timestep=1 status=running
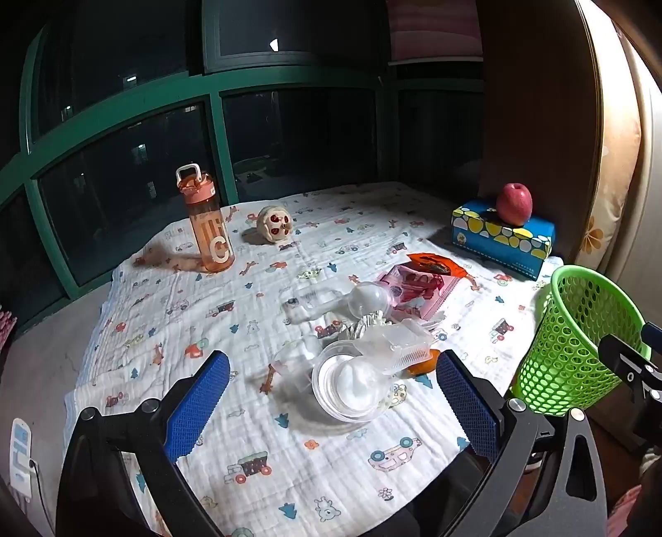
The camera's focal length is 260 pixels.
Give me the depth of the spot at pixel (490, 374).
25.8 centimeters
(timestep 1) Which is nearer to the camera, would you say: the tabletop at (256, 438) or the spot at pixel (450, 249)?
the tabletop at (256, 438)
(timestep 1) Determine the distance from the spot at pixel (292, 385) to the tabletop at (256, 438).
8.1 centimeters
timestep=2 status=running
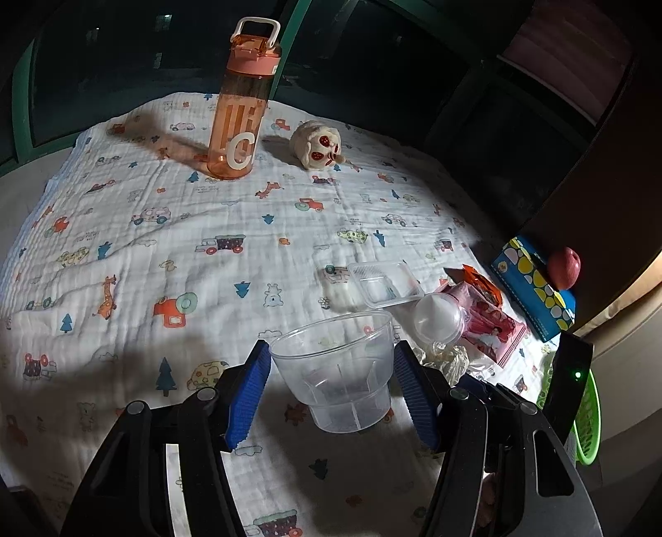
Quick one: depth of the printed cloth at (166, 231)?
24.2 centimeters
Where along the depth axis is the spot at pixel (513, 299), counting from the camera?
42.9 centimeters
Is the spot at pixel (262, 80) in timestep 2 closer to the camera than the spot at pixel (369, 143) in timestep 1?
yes
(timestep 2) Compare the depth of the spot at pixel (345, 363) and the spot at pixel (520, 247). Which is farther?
the spot at pixel (520, 247)
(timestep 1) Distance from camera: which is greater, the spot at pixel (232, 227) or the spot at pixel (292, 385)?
the spot at pixel (232, 227)
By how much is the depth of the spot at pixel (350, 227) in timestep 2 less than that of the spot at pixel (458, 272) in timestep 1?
6.4 centimeters
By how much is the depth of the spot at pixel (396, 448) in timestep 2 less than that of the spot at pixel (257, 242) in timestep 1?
42.7 centimeters
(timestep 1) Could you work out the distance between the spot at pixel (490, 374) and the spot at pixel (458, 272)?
21.2 centimeters
